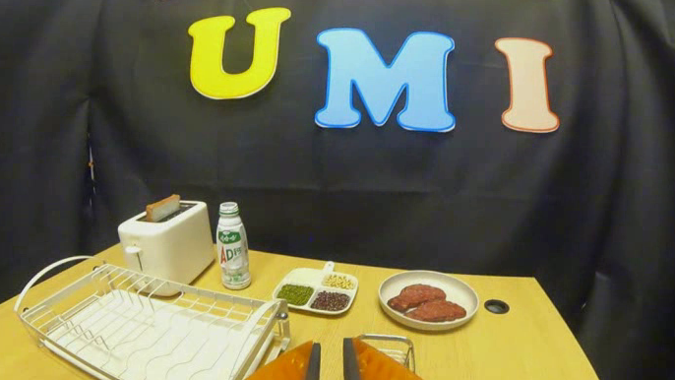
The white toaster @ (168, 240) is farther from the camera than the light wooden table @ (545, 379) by 20.0 cm.
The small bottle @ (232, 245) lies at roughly 57.5 cm from the camera.
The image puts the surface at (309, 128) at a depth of 76.4 cm.
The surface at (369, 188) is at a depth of 77.4 cm.
